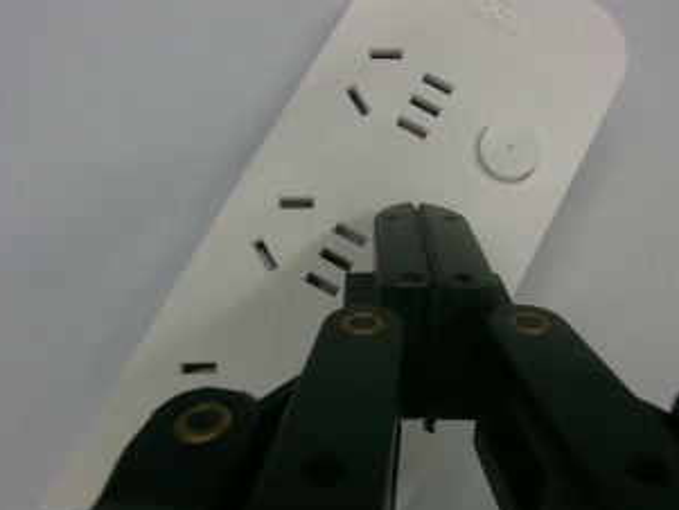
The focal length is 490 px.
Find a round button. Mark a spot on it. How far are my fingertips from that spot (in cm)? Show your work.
Where the fingertips would meet: pixel (425, 279), depth ≈ 11.2 cm
Round button: pixel (508, 147), depth ≈ 11.5 cm
Ahead = object depth - fingertip depth = 11.5 - 11.2 = 0.3 cm
Right of the fingertips ≈ 2.0 cm
Down from the fingertips ≈ -3.1 cm
Total distance = sqrt(ahead^2 + right^2 + down^2) = sqrt(0.3^2 + 2.0^2 + (-3.1)^2) = 3.7 cm
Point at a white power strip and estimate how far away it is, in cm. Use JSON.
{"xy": [445, 109], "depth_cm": 11.7}
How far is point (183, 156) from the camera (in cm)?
14.6
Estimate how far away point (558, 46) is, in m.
0.12
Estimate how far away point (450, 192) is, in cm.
11.4
